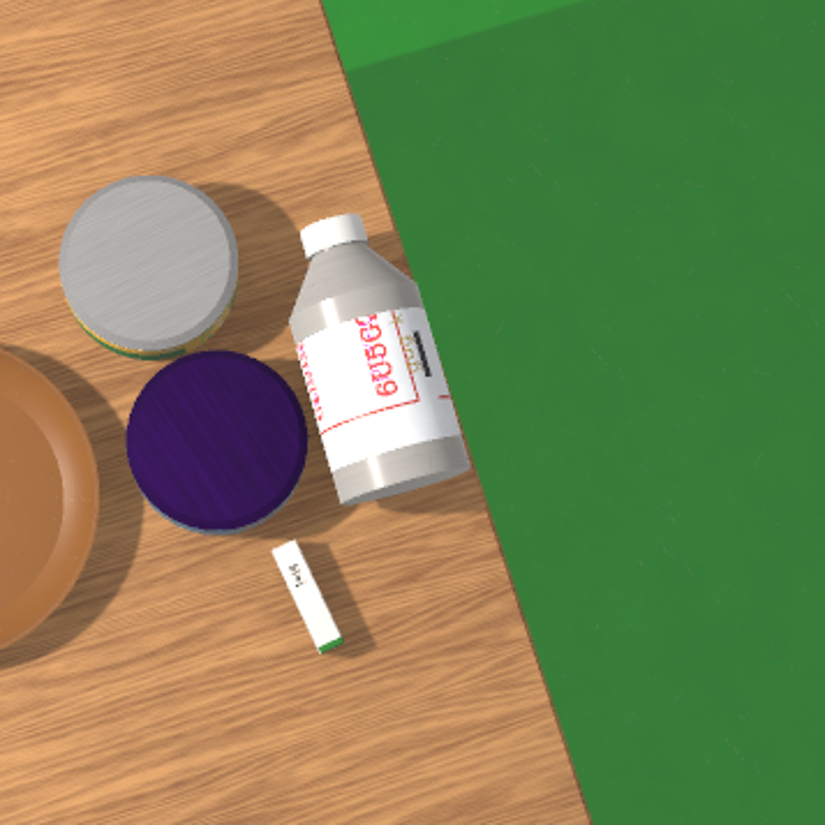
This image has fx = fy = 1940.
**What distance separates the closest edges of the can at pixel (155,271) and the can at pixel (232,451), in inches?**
0.2 inches.

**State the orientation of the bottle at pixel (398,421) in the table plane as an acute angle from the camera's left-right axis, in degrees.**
74°.

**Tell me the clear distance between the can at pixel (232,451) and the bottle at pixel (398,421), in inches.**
0.2 inches.

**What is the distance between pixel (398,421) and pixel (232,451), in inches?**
3.2 inches.

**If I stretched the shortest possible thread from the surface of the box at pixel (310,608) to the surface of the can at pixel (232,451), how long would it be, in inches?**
0.5 inches.

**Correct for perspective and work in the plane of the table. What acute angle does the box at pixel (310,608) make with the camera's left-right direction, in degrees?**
64°.

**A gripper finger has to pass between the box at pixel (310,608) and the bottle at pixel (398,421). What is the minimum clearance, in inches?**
1.1 inches.

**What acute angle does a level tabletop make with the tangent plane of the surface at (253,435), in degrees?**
0°.

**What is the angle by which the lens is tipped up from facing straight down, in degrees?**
10°.

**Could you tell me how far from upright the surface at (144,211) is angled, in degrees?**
90°.

